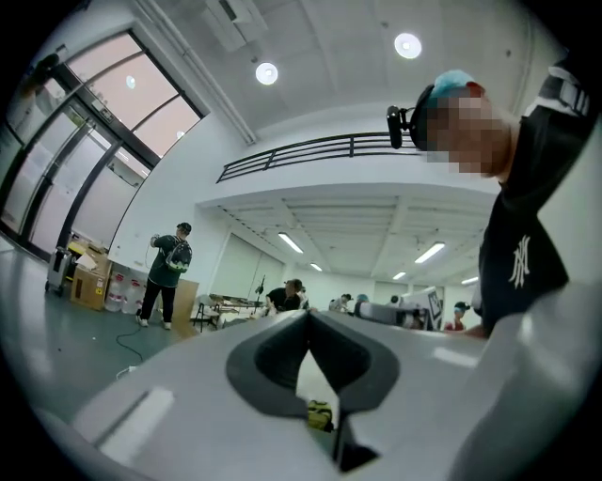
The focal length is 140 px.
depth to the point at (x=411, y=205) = 1810 millimeters
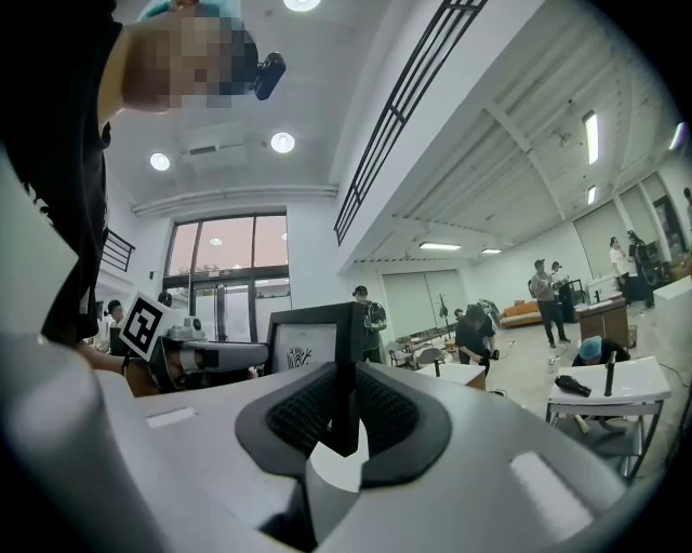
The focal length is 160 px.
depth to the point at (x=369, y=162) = 2282 millimeters
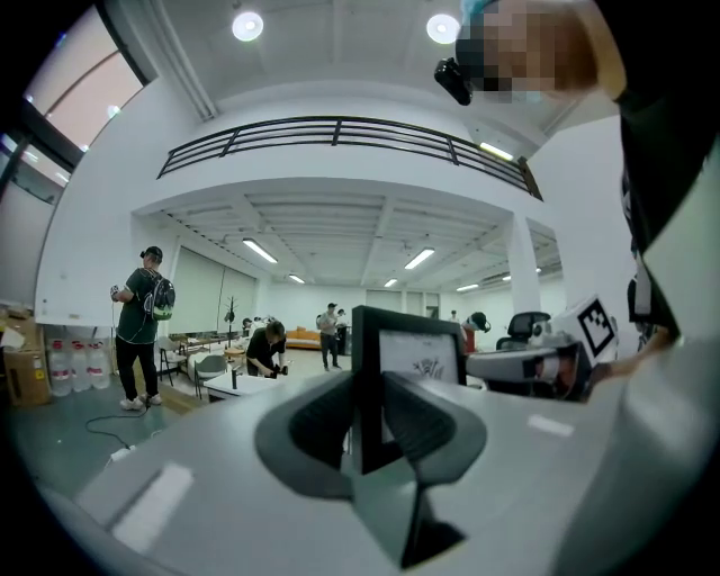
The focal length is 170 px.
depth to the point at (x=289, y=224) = 2675 millimeters
